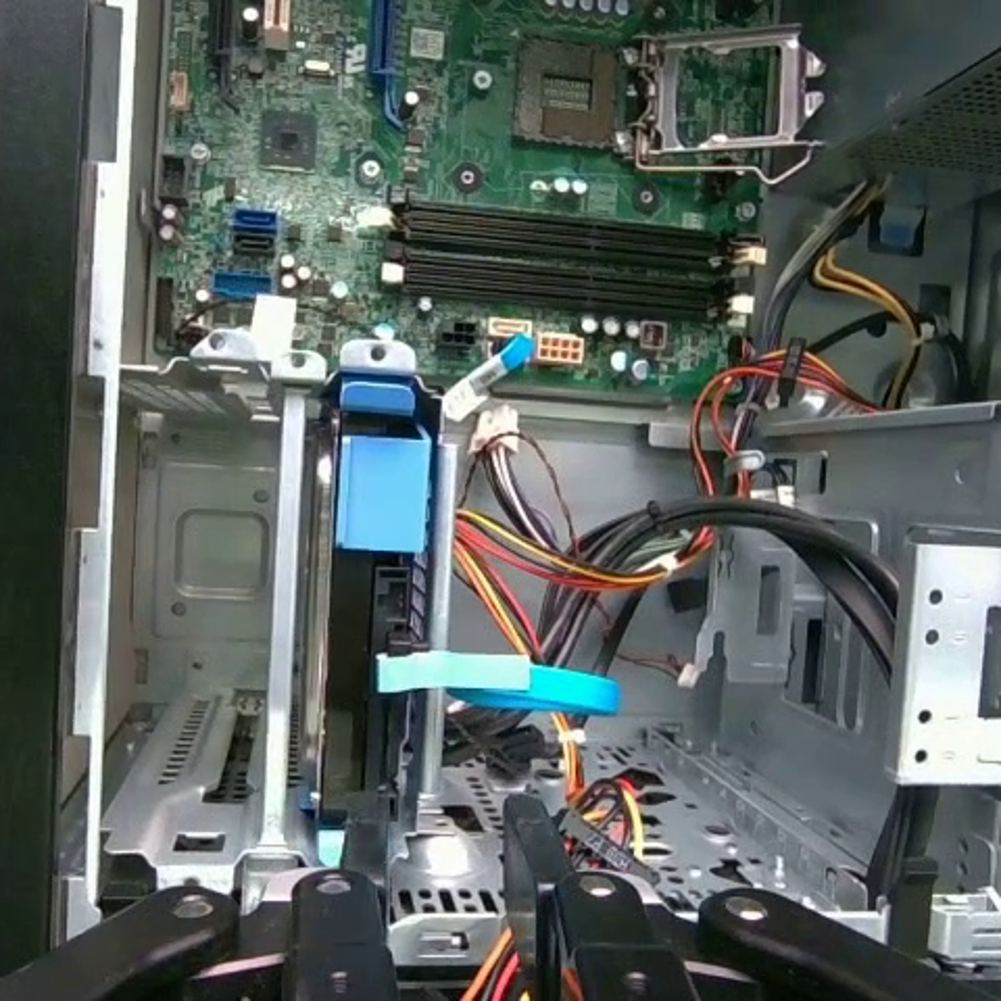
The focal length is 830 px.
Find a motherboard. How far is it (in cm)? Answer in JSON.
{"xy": [411, 167], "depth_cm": 33.0}
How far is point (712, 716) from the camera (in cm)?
36.5
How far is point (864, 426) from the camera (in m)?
0.268
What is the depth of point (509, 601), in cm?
28.6
